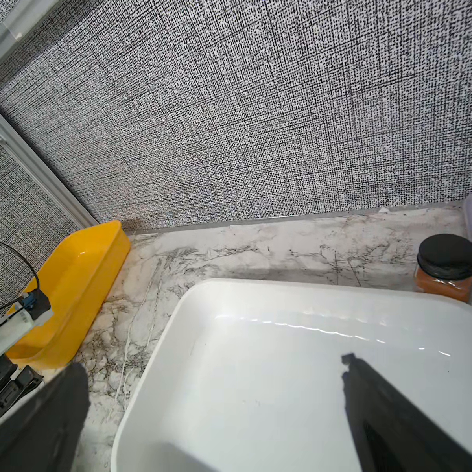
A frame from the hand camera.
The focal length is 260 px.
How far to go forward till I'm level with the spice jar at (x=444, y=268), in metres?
0.138m
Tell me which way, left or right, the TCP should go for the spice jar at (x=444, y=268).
right
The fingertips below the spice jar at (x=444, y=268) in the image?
yes
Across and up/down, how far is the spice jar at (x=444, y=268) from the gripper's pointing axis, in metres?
0.208m to the right / 0.048m down
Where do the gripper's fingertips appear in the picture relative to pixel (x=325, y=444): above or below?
above
